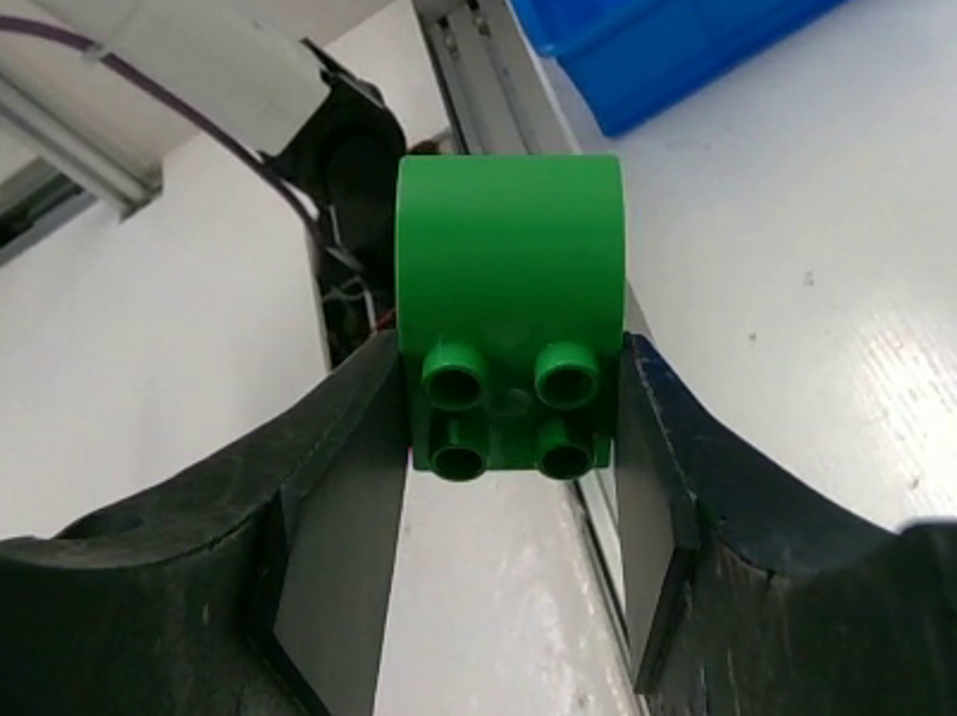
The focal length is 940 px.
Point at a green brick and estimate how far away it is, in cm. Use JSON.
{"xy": [509, 278], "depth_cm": 12.8}
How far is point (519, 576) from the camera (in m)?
0.441
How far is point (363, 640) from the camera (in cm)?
10.9
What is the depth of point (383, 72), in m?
0.742
